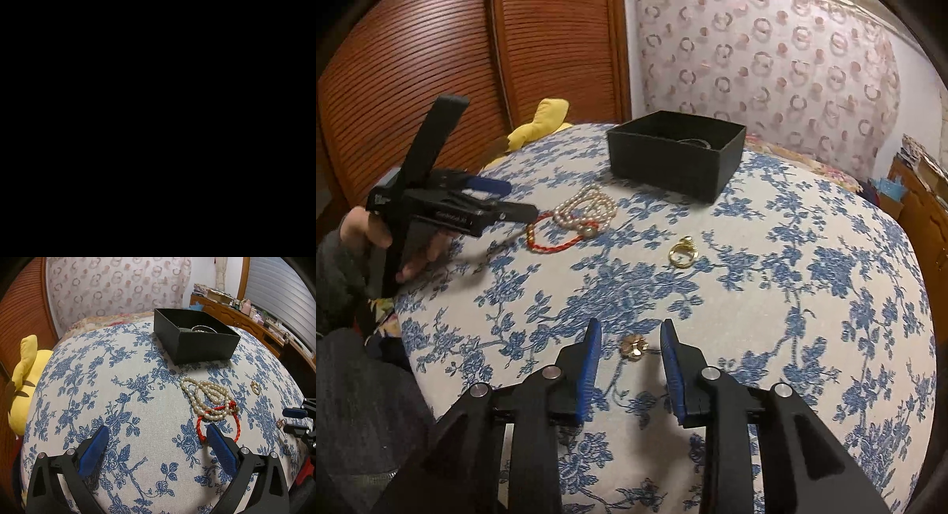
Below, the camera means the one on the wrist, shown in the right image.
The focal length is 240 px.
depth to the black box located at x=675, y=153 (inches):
8.2
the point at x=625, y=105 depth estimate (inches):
50.0
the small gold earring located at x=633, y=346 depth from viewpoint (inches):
5.3
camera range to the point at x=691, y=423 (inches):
2.5
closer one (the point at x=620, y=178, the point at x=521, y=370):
point at x=521, y=370
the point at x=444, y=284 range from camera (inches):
7.1
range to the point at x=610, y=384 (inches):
4.8
